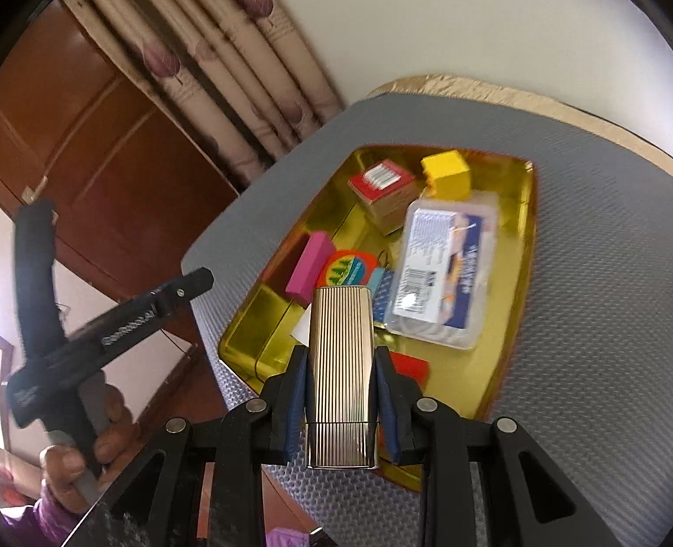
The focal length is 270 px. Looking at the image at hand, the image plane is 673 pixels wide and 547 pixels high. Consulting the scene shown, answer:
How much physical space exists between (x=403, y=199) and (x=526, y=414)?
7.10 inches

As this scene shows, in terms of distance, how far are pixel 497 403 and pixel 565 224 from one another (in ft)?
0.511

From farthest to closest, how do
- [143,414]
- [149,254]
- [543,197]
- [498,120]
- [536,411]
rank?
1. [143,414]
2. [149,254]
3. [498,120]
4. [543,197]
5. [536,411]

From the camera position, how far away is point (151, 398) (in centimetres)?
99.4

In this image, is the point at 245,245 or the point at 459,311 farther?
the point at 245,245

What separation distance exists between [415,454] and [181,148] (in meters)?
0.886

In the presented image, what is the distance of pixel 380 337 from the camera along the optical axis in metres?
0.184

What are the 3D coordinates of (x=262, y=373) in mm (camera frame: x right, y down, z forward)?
(-62, 83, 208)

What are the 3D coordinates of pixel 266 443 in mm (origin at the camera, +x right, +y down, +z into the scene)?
(-20, 48, 64)

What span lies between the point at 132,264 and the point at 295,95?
2.347ft

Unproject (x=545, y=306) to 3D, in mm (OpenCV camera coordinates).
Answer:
(143, 21, 143)

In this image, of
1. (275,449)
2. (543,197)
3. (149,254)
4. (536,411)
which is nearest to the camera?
(275,449)

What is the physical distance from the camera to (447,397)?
145mm

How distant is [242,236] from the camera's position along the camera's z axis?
34.0cm

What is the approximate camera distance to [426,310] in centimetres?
14.3

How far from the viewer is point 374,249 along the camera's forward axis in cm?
23.0

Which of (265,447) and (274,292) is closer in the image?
(265,447)

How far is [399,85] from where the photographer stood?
1.381ft

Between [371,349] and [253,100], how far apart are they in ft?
2.347

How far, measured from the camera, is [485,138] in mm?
255

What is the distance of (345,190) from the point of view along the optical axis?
25.3 cm

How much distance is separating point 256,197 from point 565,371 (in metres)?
0.419

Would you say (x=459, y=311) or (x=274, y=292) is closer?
(x=459, y=311)
